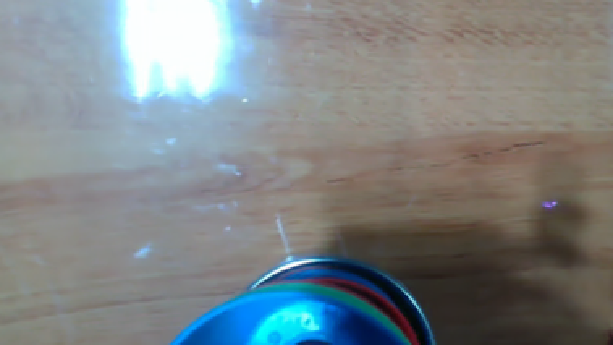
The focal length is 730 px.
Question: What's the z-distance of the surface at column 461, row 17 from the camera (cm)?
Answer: 42.4 cm

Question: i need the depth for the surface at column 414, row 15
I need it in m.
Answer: 0.422 m

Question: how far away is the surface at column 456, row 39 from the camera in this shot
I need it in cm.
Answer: 42.4 cm

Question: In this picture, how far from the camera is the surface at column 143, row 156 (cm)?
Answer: 41.5 cm

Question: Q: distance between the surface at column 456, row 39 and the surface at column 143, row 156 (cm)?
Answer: 19.0 cm

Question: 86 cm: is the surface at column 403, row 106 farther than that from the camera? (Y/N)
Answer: N

